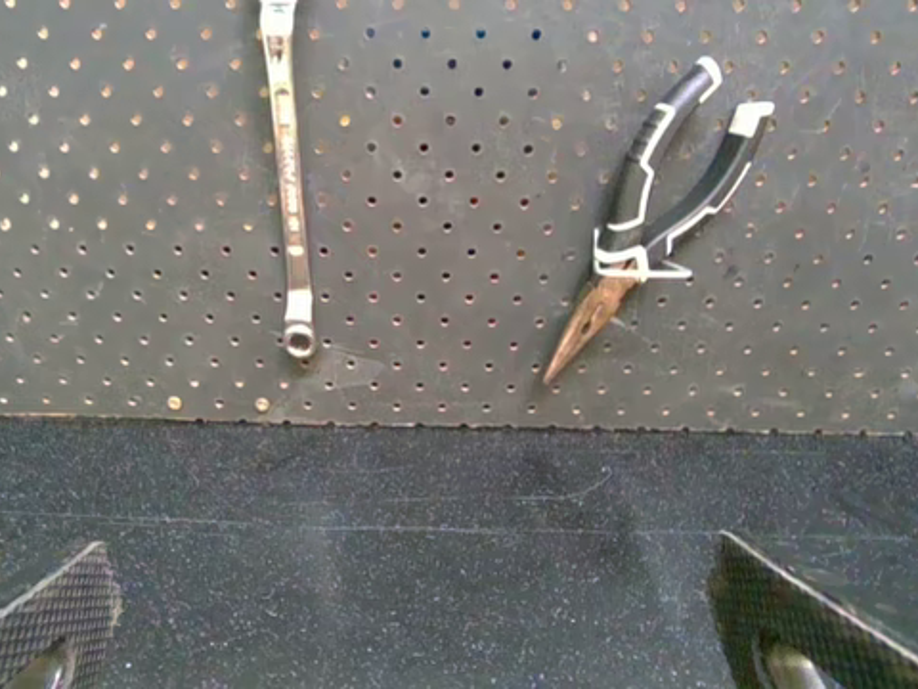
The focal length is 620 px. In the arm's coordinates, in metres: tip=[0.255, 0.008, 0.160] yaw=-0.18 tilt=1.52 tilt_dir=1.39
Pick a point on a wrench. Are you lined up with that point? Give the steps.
Wrench: pixel (289, 173)
Where the gripper would land if it went straight down: below the image
Offset right in the image: about -0.069 m
Offset up in the image: about 0.235 m
Image right, in the arm's axes = (cos(yaw), sin(yaw)) = (cos(-0.18), sin(-0.18)) = (0.984, -0.179)
Image up, in the arm's axes = (-sin(yaw), cos(yaw)) = (0.179, 0.984)
Move = offset right * image right + offset up * image up = -0.069 * (0.984, -0.179) + 0.235 * (0.179, 0.984) = (-0.026, 0.244) m
Goal = tip + move = (0.255, 0.008) + (-0.026, 0.244) = (0.229, 0.252) m
Distance to move = sqrt((-0.026)^2 + 0.244^2) = 0.245 m
Lined up (within 0.02 m)? 0.245 >= 0.02, so no
